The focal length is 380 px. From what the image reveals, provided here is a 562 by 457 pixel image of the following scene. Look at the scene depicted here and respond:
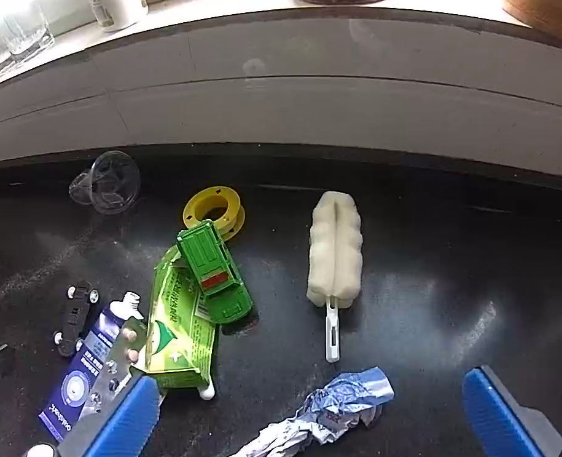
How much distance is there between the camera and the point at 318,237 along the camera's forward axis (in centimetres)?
27.2

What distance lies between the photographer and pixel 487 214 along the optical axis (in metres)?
0.314

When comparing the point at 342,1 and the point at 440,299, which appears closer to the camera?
the point at 342,1

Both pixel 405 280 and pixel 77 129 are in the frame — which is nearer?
pixel 405 280

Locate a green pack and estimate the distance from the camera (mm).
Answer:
(179, 333), 254 mm

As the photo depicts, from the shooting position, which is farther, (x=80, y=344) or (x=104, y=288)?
(x=104, y=288)

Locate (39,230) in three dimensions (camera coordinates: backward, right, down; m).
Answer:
(-0.422, -0.319, -0.005)

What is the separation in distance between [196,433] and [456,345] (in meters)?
0.205

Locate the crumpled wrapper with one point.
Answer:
(306, 432)

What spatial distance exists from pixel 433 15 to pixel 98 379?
36.1 centimetres

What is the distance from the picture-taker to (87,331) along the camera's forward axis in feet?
1.016

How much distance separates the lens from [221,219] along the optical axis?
34.0 cm

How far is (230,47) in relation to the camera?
28.1 cm

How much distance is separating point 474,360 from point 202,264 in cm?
21.3

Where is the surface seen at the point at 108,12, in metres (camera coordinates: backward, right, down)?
(-0.287, -0.166, -0.207)

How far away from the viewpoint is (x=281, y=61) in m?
0.282

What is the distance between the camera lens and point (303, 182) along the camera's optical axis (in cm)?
36.4

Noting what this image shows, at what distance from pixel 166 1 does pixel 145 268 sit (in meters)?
0.275

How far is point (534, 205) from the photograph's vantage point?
0.960 ft
